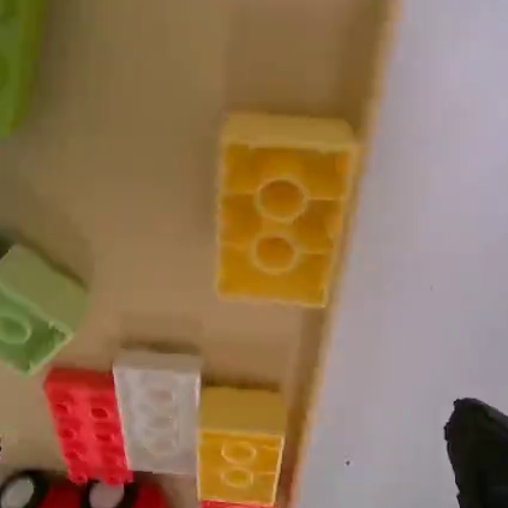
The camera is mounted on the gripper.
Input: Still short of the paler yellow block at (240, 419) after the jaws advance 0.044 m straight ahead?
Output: yes
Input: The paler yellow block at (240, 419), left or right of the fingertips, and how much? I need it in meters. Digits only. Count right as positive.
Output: +0.007
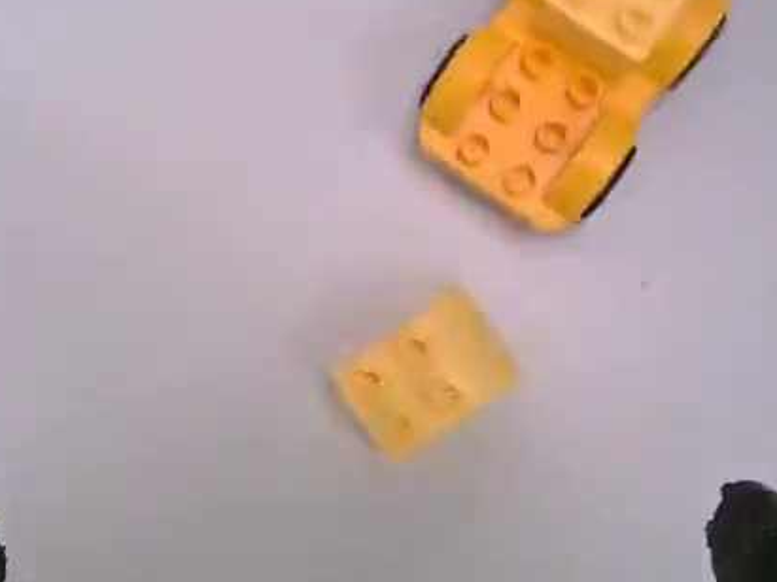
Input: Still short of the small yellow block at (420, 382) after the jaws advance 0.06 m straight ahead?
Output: yes
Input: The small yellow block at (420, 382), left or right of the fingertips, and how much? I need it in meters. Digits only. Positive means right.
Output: +0.018
